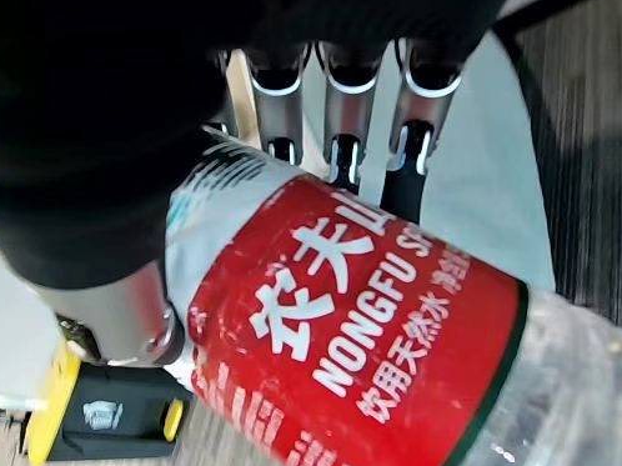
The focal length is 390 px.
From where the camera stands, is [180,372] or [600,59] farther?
[600,59]

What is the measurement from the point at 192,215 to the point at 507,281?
66mm

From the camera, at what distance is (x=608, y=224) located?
0.558 meters

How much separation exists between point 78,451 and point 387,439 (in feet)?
4.174

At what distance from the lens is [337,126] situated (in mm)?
135

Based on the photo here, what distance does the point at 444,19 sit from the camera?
0.065m

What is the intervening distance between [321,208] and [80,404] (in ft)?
3.991

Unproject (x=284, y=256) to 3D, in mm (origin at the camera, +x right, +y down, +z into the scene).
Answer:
(-5, 5, 79)

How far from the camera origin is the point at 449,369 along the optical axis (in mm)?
70

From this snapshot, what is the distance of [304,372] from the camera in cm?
7.2

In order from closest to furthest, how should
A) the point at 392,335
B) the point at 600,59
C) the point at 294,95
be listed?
1. the point at 392,335
2. the point at 294,95
3. the point at 600,59

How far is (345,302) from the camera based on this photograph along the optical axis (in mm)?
75

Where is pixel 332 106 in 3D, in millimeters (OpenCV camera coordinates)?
(7, -41, 130)

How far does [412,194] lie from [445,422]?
0.251 ft

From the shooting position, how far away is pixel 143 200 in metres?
0.053

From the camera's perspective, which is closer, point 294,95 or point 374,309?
point 374,309

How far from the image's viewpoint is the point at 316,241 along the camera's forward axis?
0.080m

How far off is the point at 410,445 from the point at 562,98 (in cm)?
74.5

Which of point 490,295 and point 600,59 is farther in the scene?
point 600,59

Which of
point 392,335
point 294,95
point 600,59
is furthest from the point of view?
point 600,59

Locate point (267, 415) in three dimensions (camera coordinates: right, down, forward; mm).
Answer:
(-8, 35, 74)

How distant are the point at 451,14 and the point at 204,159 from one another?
0.058 meters

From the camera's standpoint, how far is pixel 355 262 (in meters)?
0.077
